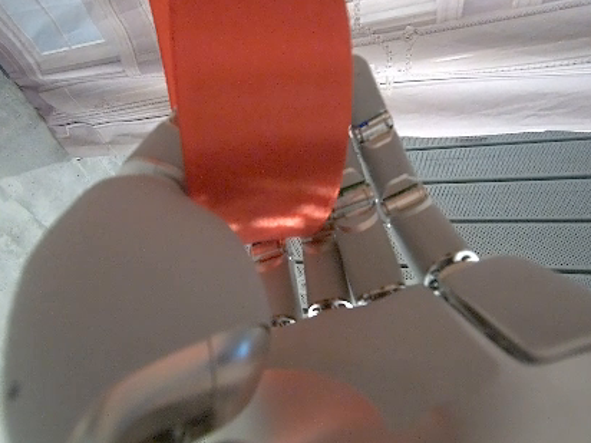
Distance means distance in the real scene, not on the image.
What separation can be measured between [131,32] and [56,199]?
535mm

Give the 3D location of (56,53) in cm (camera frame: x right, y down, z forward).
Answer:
(-49.4, -31.8, 62.5)

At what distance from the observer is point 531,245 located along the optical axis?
127.8 centimetres

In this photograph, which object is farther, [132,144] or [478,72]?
[132,144]

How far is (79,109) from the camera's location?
2.393 feet

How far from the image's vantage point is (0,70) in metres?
0.694

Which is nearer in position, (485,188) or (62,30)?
(62,30)

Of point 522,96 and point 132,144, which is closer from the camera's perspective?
point 522,96

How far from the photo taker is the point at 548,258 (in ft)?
4.109

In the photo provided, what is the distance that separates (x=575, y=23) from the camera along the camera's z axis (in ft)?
1.576

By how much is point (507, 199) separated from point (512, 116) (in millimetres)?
882

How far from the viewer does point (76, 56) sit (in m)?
0.623

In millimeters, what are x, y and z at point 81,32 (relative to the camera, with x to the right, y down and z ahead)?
(-409, -330, 582)

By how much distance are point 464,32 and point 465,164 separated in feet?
3.347

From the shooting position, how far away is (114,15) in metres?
0.551

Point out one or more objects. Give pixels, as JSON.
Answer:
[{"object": "flat orange fabric ribbon", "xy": [248, 99]}]

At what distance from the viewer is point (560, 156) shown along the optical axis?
4.492ft

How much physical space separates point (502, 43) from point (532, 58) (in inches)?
2.00
